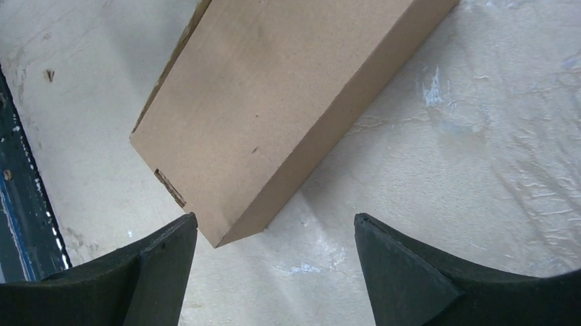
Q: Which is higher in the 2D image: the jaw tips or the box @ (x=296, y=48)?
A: The box @ (x=296, y=48) is higher in the 2D image.
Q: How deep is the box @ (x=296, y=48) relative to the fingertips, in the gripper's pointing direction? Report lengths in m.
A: About 0.055m along the axis.
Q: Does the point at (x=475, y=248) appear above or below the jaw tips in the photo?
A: In the photo, the point at (x=475, y=248) is below the jaw tips.
